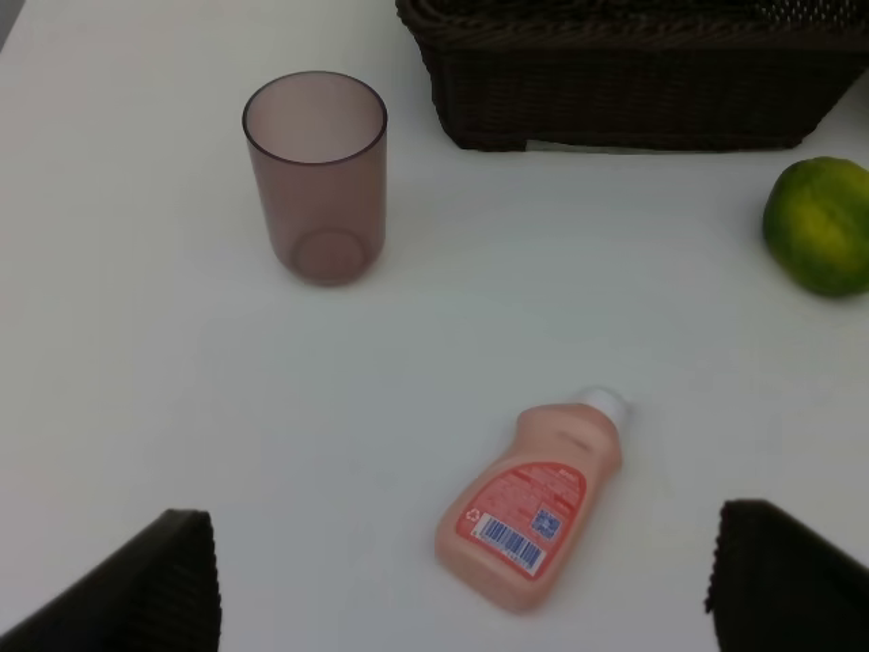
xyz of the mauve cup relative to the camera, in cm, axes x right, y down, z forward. (-6.6, -10.9, 43.7)
